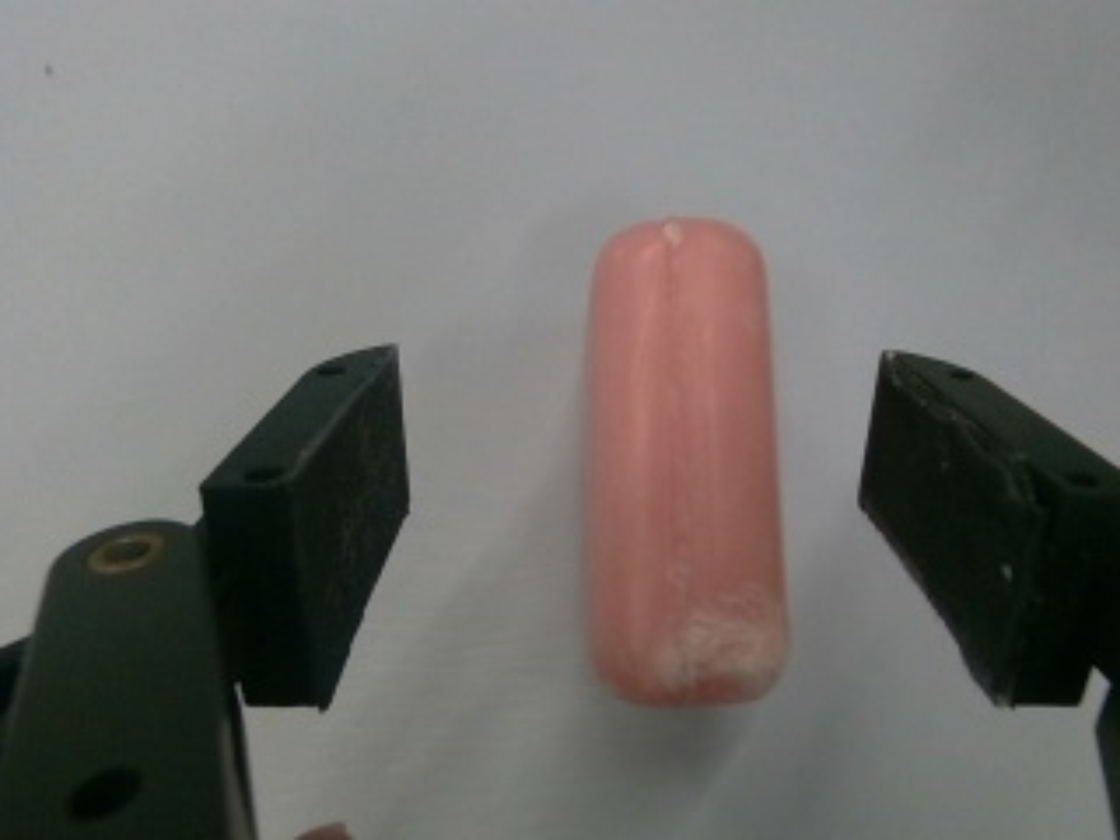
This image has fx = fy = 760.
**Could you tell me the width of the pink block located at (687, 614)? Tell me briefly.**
Probably around 3 cm.

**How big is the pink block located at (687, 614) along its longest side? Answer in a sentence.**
It's 8 cm long.

